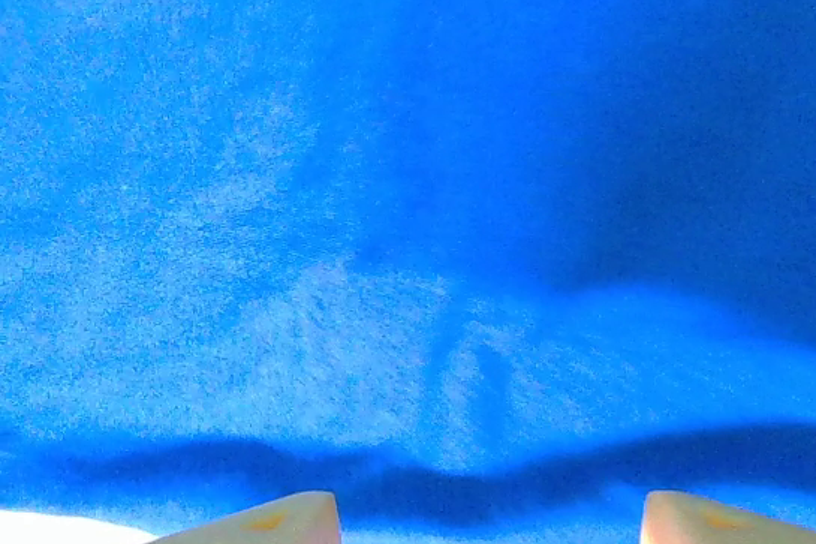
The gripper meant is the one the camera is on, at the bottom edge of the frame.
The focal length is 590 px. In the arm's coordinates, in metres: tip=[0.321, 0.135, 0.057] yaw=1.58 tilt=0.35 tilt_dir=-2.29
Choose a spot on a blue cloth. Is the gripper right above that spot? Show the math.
Blue cloth: at (490, 237)
Where the gripper would land: (541, 406)
Gap right in the picture ≈ -0.012 m
Gap up in the picture ≈ 0.039 m
Picture right, in the arm's axes = (cos(yaw), sin(yaw)) = (cos(1.58), sin(1.58)) = (-0.009, 1.000)
Picture up, in the arm's axes = (-sin(yaw), cos(yaw)) = (-1.000, -0.009)
Move = gap right × picture right + gap up × picture up = -0.012 × (-0.009, 1.000) + 0.039 × (-1.000, -0.009) = (-0.039, -0.012) m
Target = tip + move = (0.321, 0.135) + (-0.039, -0.012) = (0.282, 0.123) m
Distance to move = √((-0.039)² + (-0.012)²) = 0.041 m
Lined up (within 0.02 m)? 0.041 ≥ 0.02, so no
